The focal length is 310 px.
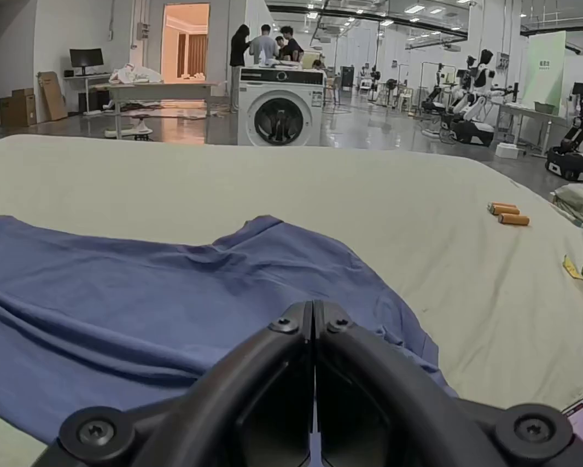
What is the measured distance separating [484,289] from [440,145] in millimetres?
4332

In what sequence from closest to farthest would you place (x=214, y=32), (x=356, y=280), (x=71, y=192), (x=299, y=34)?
(x=356, y=280) → (x=71, y=192) → (x=214, y=32) → (x=299, y=34)

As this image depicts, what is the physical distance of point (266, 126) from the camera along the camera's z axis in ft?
7.01

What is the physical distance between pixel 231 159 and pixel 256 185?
0.22 m

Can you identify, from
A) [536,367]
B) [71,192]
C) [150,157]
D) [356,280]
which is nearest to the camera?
[536,367]

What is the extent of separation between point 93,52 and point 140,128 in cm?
349.9

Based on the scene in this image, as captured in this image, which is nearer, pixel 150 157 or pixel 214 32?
pixel 150 157

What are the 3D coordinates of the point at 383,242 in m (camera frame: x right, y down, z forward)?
(0.148, 0.018, 0.494)

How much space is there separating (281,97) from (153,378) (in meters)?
2.02

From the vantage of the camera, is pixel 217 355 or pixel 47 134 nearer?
pixel 217 355

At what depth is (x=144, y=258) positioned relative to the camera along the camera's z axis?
0.41m

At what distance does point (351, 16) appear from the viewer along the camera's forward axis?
20.697 ft

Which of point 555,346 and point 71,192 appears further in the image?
point 71,192

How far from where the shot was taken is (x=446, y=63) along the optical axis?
6270 millimetres

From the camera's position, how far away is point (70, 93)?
15.538ft

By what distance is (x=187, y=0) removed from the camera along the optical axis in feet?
17.53

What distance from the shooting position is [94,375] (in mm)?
250

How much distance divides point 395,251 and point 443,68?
802.2 cm

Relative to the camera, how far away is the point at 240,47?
4869mm

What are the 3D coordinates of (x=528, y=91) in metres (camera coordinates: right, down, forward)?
(4.166, -2.311, 3.964)

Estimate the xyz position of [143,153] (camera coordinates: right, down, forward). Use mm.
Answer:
(-471, -233, 890)

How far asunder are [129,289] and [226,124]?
15.420 feet

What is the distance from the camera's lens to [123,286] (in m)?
0.36
